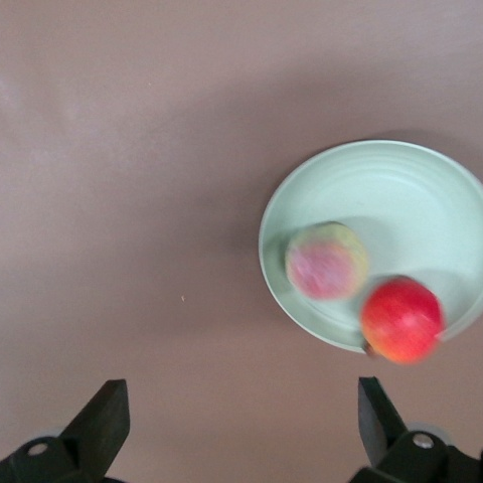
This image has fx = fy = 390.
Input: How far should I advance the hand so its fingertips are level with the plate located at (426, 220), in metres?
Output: 0.211 metres.
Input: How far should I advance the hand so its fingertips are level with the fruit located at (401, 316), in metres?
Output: 0.185 metres.
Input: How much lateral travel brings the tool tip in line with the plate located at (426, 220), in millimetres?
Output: Right by 162 millimetres.
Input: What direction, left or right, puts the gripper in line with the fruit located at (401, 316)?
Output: Right.
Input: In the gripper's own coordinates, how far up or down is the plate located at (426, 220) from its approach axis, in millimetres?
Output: Up by 57 millimetres.
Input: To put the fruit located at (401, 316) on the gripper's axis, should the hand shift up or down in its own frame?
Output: Down.
